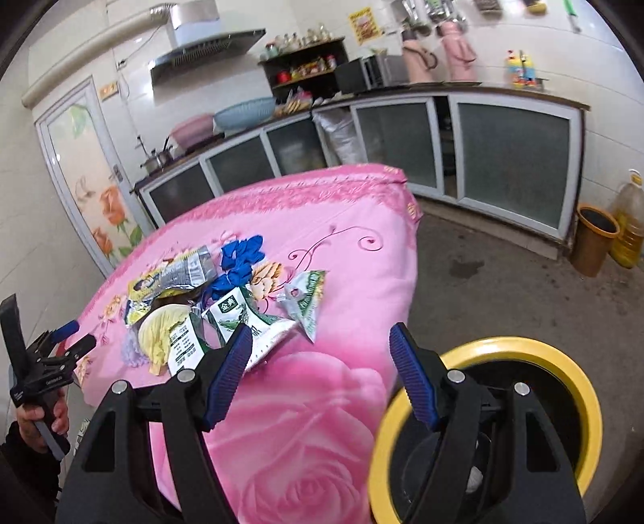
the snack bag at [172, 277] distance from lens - 36.2cm
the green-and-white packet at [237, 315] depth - 29.3cm
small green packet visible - yes
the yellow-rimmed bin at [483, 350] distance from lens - 23.0cm
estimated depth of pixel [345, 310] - 28.1cm
